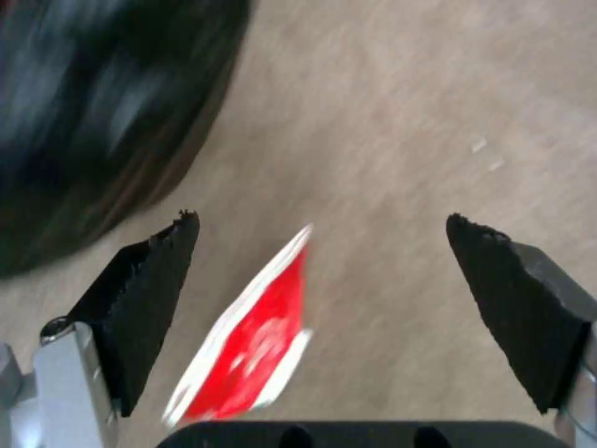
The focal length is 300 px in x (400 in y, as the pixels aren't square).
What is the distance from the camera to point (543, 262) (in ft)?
0.285

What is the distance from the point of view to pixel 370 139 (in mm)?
427

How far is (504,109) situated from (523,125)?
0.032m

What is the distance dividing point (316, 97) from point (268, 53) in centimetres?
9.4

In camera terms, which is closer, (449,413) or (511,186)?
(449,413)

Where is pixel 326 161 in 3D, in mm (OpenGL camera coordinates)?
(37, 65, -413)

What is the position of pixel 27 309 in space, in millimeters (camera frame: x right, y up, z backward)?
(-305, -71, -337)

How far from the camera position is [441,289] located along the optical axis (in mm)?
367

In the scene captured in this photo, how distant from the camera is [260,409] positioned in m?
0.319

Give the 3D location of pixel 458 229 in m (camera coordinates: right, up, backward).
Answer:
(0.061, -0.001, -0.116)

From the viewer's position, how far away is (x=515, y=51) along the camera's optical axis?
0.489m

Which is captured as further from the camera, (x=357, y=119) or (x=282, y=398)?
(x=357, y=119)

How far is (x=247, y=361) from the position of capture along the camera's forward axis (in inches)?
11.35

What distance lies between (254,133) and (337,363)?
0.820 ft

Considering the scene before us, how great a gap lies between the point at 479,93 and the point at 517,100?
59mm

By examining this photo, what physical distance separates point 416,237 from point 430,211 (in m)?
0.035

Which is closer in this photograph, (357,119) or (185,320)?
(185,320)

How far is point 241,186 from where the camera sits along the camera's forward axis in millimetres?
396

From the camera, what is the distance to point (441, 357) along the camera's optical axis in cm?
34.5

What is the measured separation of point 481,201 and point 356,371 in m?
0.242

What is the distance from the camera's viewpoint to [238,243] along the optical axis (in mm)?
372
